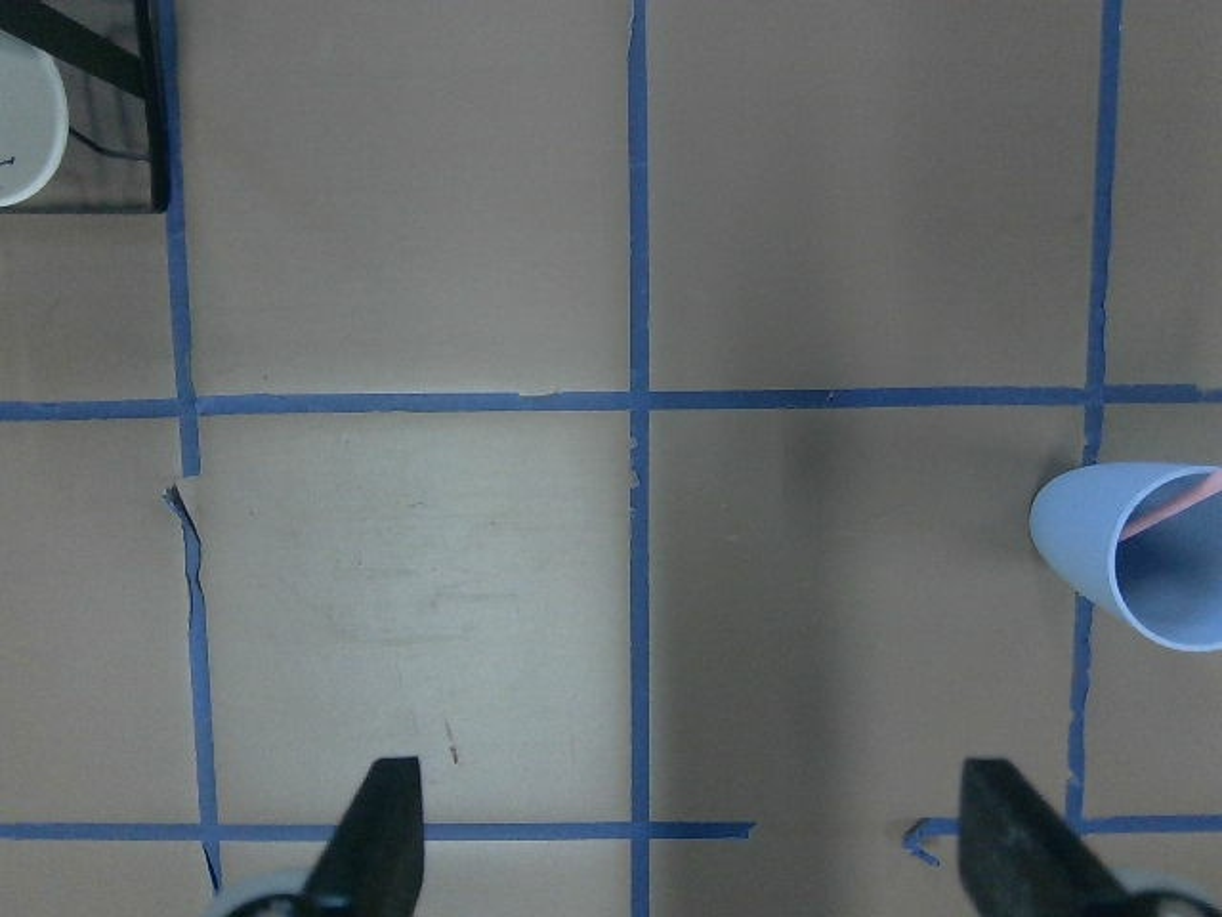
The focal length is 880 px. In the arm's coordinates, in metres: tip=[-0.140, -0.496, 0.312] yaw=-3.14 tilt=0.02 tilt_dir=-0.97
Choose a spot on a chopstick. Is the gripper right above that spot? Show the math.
Chopstick: at (1169, 512)
Where the gripper would land: (645, 515)
Error right in the picture: about 0.254 m
Error up in the picture: about 0.006 m
Picture right, in the arm's axes = (cos(yaw), sin(yaw)) = (cos(-3.14), sin(-3.14)) = (-1.000, -0.002)
Picture up, in the arm's axes = (-sin(yaw), cos(yaw)) = (0.002, -1.000)
Move = error right * picture right + error up * picture up = 0.254 * (-1.000, -0.002) + 0.006 * (0.002, -1.000) = (-0.254, -0.007) m
Goal = tip + move = (-0.140, -0.496) + (-0.254, -0.007) = (-0.394, -0.503) m
Length of the move = sqrt((-0.254)^2 + (-0.007)^2) = 0.254 m
Lined up (within 0.02 m)? 0.254 >= 0.02, so no
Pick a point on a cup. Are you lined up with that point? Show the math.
Cup: at (1146, 554)
Where the gripper would land: (645, 515)
Error right in the picture: about 0.261 m
Error up in the picture: about -0.021 m
Picture right, in the arm's axes = (cos(yaw), sin(yaw)) = (cos(-3.14), sin(-3.14)) = (-1.000, -0.002)
Picture up, in the arm's axes = (-sin(yaw), cos(yaw)) = (0.002, -1.000)
Move = error right * picture right + error up * picture up = 0.261 * (-1.000, -0.002) + (-0.021) * (0.002, -1.000) = (-0.261, 0.020) m
Goal = tip + move = (-0.140, -0.496) + (-0.261, 0.020) = (-0.401, -0.476) m
Length of the move = sqrt((-0.261)^2 + 0.020^2) = 0.262 m
Lined up (within 0.02 m)? 0.262 >= 0.02, so no
